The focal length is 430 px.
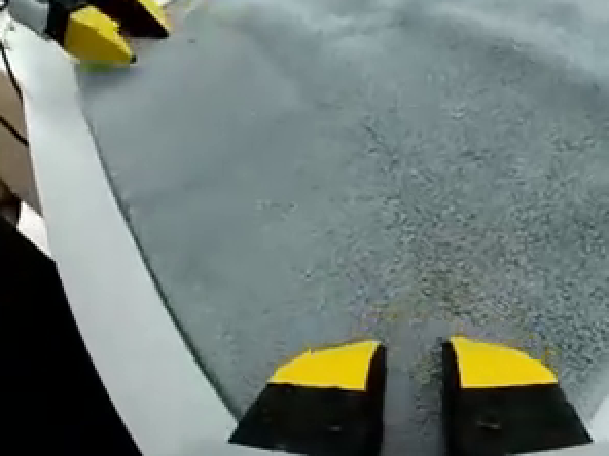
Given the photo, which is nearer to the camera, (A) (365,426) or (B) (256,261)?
(A) (365,426)

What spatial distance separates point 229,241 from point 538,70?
6.18 inches

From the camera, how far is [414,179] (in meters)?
0.160

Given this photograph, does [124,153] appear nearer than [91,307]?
No

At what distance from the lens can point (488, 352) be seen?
0.328 feet

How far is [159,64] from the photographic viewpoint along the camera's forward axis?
0.832 ft

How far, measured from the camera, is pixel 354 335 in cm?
13.8

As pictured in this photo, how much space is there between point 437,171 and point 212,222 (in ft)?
0.303

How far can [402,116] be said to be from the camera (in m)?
0.177

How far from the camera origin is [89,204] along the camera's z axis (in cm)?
20.8

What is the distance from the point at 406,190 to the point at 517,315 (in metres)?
0.062

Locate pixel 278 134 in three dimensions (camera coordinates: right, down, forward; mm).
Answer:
(-12, -41, 191)

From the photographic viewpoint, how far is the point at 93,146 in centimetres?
23.1

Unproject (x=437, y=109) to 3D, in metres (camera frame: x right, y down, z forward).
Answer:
(0.056, -0.050, 0.174)

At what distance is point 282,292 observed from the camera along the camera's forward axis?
6.03 inches

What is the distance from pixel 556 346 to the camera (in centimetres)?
11.5

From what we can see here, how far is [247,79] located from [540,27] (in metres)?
0.159

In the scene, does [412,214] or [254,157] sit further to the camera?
[254,157]

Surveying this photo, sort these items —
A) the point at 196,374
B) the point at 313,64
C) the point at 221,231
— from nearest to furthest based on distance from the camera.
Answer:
the point at 196,374, the point at 221,231, the point at 313,64

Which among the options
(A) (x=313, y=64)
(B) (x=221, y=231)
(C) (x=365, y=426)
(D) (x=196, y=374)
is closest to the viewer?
(C) (x=365, y=426)

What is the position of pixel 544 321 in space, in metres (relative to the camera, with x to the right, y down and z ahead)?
(0.073, 0.033, 0.120)

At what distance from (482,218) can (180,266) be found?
0.117 metres

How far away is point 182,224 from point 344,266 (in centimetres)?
7.4
